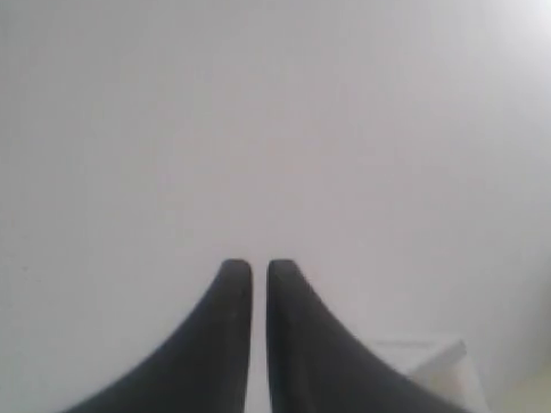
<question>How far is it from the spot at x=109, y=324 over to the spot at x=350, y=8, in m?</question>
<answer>Approximately 0.476 m.</answer>
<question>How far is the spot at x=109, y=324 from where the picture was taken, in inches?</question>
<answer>22.3 in or so.</answer>
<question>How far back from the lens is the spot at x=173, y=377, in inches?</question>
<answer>About 2.8 in from the camera.</answer>
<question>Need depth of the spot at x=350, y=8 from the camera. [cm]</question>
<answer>Close to 70.9 cm.</answer>
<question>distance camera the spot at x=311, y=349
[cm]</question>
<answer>Its depth is about 7.7 cm.</answer>
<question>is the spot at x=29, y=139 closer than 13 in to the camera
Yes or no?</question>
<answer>No.</answer>
